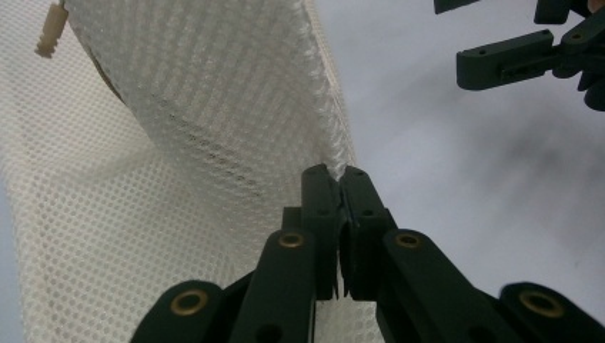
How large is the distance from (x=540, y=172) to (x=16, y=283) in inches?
13.39

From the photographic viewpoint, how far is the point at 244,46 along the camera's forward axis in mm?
95

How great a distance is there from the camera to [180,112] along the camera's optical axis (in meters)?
0.111

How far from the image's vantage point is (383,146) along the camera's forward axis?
23.1 cm

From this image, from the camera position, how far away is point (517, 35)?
324 mm

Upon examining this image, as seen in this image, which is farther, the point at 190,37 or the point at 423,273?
the point at 190,37

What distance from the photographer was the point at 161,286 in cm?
15.1

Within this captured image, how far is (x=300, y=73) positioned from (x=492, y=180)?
20.1 centimetres

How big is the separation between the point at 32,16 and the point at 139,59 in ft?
0.685

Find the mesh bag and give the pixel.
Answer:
(214, 107)

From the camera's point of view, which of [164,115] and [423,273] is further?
[164,115]

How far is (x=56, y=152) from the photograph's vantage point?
0.179 meters

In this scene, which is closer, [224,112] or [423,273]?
[423,273]

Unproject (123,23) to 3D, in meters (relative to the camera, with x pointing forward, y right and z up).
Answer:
(0.094, -0.055, 0.045)

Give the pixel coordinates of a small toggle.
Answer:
[47, 33]

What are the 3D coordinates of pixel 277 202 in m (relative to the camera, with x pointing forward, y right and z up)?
(0.134, -0.011, -0.013)

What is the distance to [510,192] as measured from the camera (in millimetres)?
229

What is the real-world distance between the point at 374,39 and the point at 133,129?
221 mm

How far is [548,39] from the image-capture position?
16.9 centimetres
